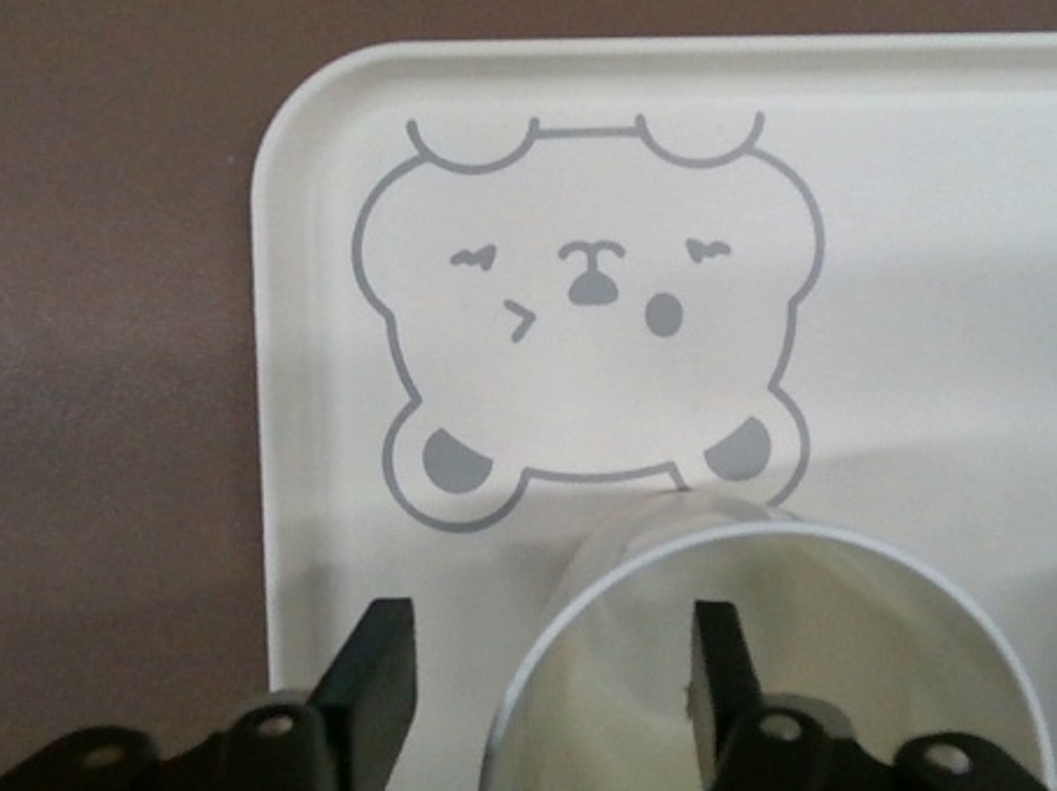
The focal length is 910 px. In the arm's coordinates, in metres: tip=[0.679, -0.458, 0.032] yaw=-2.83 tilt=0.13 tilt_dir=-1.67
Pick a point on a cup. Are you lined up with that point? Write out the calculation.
Cup: pixel (591, 782)
Where the gripper would land: (550, 678)
Gap right in the picture: about 0.008 m
Gap up in the picture: about -0.026 m
Picture right, in the arm's axes = (cos(yaw), sin(yaw)) = (cos(-2.83), sin(-2.83)) = (-0.952, -0.307)
Picture up, in the arm's axes = (-sin(yaw), cos(yaw)) = (0.307, -0.952)
Move = gap right * picture right + gap up * picture up = 0.008 * (-0.952, -0.307) + (-0.026) * (0.307, -0.952) = (-0.016, 0.022) m
New position = tip + move = (0.679, -0.458) + (-0.016, 0.022) = (0.663, -0.436) m
Length of the move = sqrt((-0.016)^2 + 0.022^2) = 0.027 m
Lined up (within 0.02 m)? 0.027 >= 0.02, so no
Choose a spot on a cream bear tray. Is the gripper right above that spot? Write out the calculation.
Cream bear tray: pixel (990, 304)
Where the gripper would land: (550, 678)
Gap right in the picture: about 0.100 m
Gap up in the picture: about 0.069 m
Picture right, in the arm's axes = (cos(yaw), sin(yaw)) = (cos(-2.83), sin(-2.83)) = (-0.952, -0.307)
Picture up, in the arm's axes = (-sin(yaw), cos(yaw)) = (0.307, -0.952)
Move = gap right * picture right + gap up * picture up = 0.100 * (-0.952, -0.307) + 0.069 * (0.307, -0.952) = (-0.074, -0.096) m
New position = tip + move = (0.679, -0.458) + (-0.074, -0.096) = (0.605, -0.554) m
Length of the move = sqrt((-0.074)^2 + (-0.096)^2) = 0.121 m
Lined up (within 0.02 m)? 0.121 >= 0.02, so no
